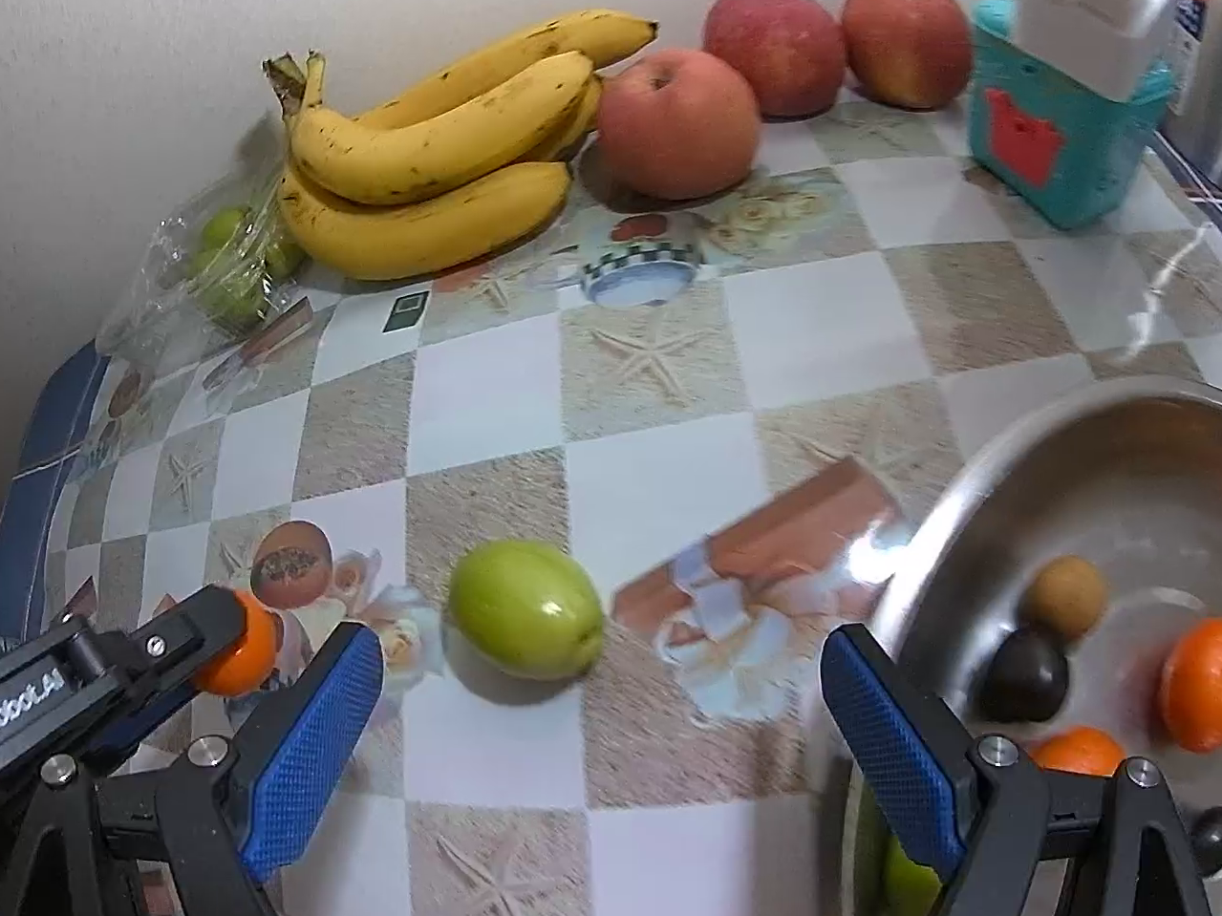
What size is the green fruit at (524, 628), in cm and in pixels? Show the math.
Physical span ~ 4.0 cm
Edge pixels: (521, 678), (530, 540)
Apparent span = sqrt((530 - 521)**2 + (678 - 540)**2) = 138 px
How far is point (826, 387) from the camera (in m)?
0.188
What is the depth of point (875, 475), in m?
0.172
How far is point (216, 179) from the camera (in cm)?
34.4
